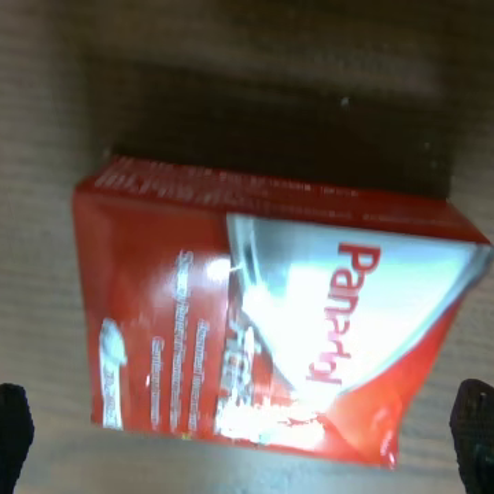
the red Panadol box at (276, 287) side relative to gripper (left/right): right
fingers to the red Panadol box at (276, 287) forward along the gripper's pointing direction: 0.8cm
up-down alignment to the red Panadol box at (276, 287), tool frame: up 2.5cm
